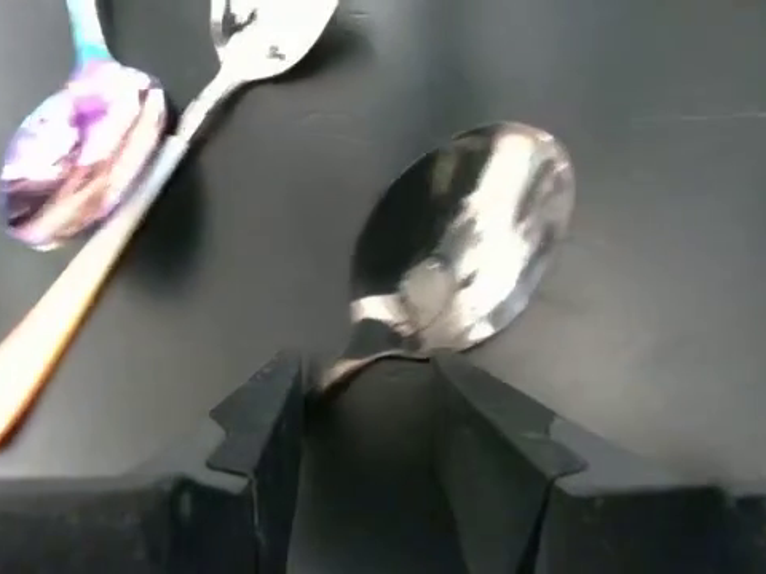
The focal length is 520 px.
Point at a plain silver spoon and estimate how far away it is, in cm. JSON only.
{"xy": [468, 257], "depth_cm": 12.0}
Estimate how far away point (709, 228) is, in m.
0.11
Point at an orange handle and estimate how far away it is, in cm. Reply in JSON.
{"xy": [50, 327], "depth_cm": 13.6}
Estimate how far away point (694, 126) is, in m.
0.12
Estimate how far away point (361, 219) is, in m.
0.13
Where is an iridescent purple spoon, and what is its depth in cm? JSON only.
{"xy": [82, 141], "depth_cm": 12.5}
